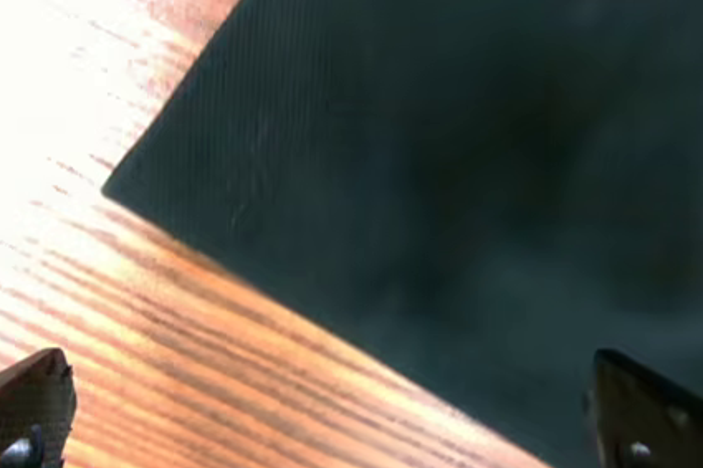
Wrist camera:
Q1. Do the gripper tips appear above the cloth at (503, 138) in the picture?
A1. no

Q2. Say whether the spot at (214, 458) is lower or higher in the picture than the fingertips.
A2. lower

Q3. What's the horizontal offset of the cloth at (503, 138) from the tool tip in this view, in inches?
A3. 1.3 in right

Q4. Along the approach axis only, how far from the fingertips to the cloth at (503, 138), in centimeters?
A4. roughly 2.4 cm

